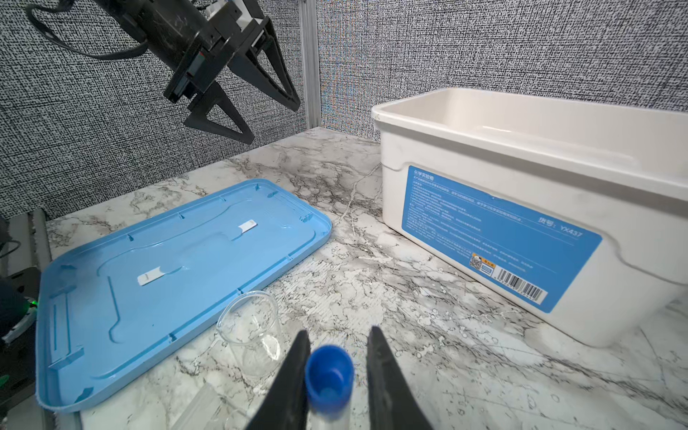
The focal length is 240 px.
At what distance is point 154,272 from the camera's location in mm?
317

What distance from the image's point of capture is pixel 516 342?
0.24 meters

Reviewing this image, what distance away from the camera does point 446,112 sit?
1.408 feet

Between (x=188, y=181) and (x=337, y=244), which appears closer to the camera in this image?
(x=337, y=244)

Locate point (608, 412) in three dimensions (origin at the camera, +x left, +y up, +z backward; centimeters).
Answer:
(-22.5, -15.7, -19.7)

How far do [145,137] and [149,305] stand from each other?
0.44 meters

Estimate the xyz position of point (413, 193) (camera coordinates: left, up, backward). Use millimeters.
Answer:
(-105, 17, -318)

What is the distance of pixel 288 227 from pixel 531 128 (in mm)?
401

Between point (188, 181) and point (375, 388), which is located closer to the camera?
point (375, 388)

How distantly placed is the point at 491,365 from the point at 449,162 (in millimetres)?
190

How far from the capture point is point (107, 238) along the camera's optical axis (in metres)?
0.36

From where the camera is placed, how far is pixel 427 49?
595mm

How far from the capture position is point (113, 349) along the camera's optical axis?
9.44 inches

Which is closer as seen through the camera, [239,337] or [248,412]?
[248,412]

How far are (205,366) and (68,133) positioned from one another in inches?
20.91

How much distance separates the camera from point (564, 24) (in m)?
0.43

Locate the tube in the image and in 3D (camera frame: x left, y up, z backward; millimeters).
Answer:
[330, 375], at (1, -50, -76)

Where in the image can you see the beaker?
(253,331)

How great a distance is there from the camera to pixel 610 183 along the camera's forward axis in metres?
0.17
